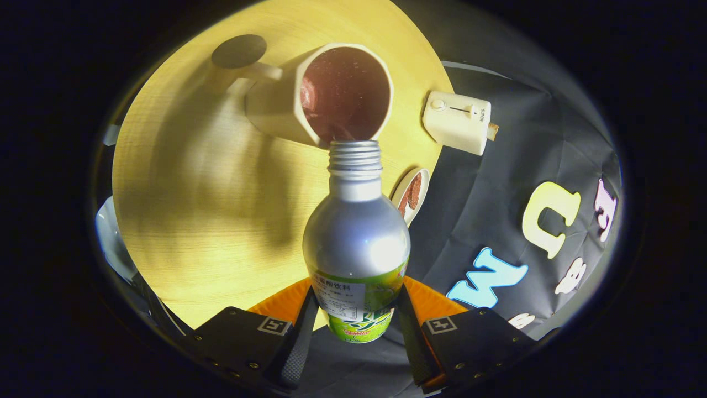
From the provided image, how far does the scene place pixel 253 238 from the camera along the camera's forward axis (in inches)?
8.01

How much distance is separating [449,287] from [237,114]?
0.929 metres

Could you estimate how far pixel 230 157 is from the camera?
0.145 m

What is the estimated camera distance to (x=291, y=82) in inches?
2.79

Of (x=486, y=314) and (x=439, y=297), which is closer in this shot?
(x=486, y=314)

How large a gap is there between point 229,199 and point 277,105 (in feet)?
0.427

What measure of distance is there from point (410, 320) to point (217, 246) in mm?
217

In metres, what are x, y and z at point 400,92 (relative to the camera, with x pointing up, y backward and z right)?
(0.264, -0.289, 0.085)

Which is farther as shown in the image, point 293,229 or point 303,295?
point 293,229

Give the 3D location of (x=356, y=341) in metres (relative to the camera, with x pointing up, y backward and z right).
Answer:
(-0.146, -0.124, -0.001)

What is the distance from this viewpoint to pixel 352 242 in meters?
0.081

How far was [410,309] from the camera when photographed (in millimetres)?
91

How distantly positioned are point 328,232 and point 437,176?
748 millimetres

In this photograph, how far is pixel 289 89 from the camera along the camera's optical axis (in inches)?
2.96

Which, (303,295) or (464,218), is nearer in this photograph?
(303,295)

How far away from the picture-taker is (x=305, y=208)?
0.255 m

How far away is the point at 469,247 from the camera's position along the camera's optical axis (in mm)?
640
